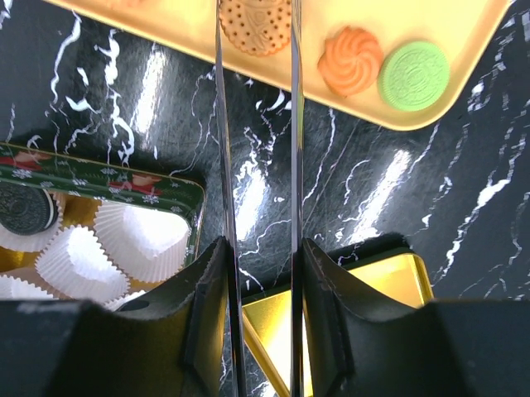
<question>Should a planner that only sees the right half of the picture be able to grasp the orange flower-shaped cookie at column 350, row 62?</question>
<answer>yes</answer>
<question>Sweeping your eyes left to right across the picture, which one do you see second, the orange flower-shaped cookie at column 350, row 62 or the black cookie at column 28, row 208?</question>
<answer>the orange flower-shaped cookie</answer>
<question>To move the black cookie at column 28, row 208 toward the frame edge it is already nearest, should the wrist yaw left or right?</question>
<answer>right</answer>
